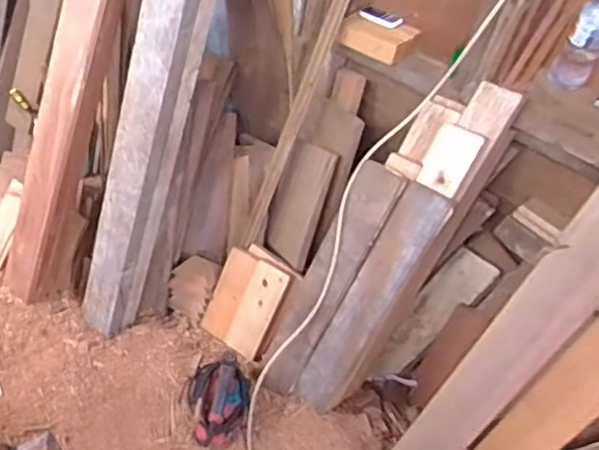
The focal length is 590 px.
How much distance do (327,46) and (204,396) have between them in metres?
0.989

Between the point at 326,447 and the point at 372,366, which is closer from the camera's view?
the point at 326,447

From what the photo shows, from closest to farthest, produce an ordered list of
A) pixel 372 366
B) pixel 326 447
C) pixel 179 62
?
pixel 179 62
pixel 326 447
pixel 372 366

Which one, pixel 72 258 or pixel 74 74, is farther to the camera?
pixel 72 258

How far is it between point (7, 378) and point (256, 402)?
708mm

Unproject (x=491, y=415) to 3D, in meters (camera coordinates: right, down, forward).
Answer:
(0.364, 0.386, 1.318)

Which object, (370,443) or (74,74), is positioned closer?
(74,74)

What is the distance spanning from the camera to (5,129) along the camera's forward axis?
6.468 feet

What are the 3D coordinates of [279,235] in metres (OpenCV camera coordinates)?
(-0.072, 0.034, 1.809)

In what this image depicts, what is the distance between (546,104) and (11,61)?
157.6cm

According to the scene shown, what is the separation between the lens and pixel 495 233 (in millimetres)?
1633

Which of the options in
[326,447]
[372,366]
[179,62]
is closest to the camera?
[179,62]

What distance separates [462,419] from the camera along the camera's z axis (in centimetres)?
136.7

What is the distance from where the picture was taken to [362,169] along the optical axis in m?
1.503

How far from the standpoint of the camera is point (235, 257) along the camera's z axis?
1.749 meters

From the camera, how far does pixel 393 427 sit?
166.3 centimetres

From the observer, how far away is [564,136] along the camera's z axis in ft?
4.720

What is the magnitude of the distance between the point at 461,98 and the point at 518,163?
220mm

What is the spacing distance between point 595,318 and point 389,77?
769mm

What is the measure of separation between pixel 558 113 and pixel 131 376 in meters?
1.200

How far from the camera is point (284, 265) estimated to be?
1.715 m

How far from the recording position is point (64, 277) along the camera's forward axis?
5.727 ft

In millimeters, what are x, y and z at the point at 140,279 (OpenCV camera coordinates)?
(-474, 162, 1708)
